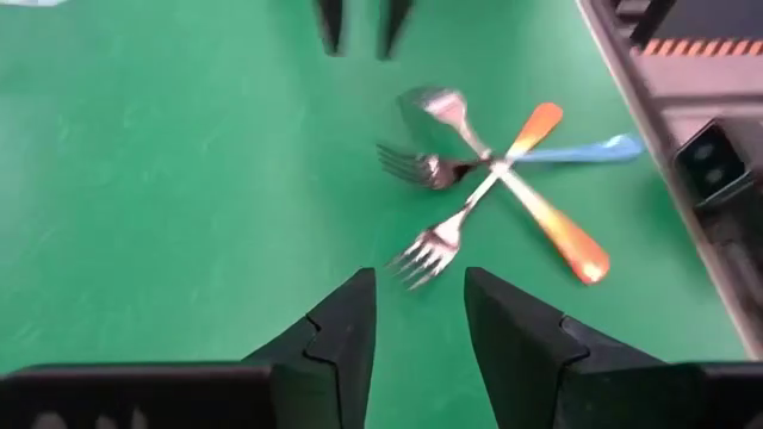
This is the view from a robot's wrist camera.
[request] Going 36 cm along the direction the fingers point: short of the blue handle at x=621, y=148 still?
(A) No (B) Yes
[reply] (A) No
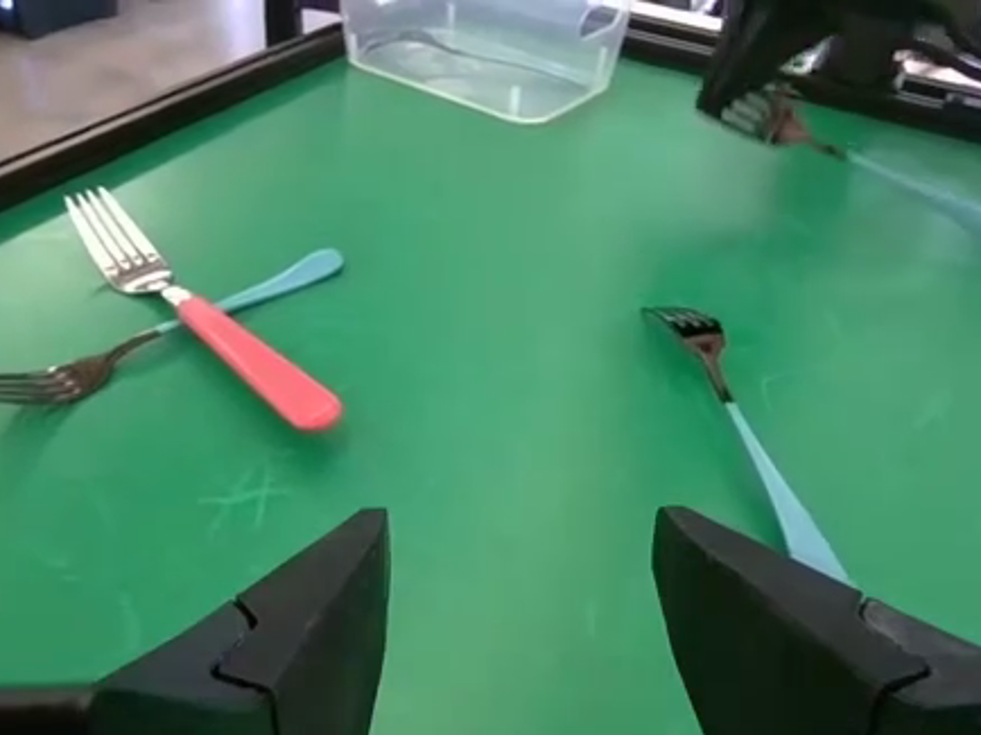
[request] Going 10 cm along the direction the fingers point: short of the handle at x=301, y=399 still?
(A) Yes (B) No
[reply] (A) Yes
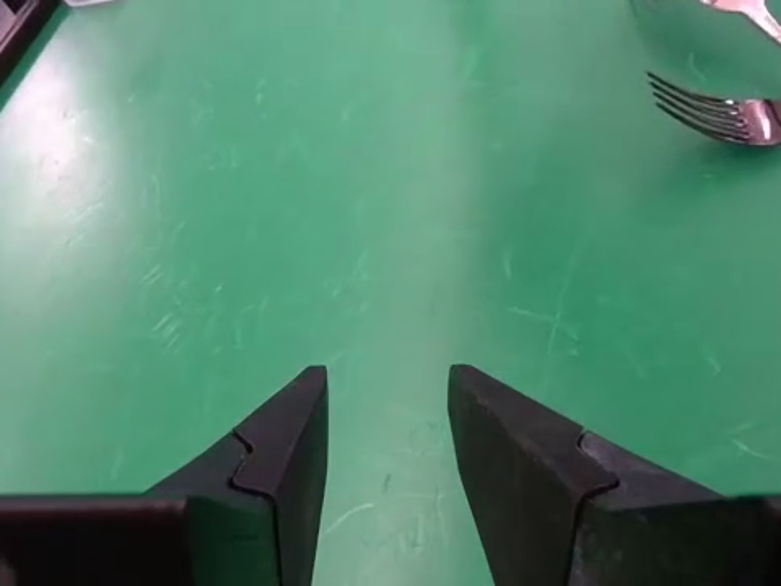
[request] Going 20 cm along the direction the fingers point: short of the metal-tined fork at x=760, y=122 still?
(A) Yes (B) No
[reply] (B) No
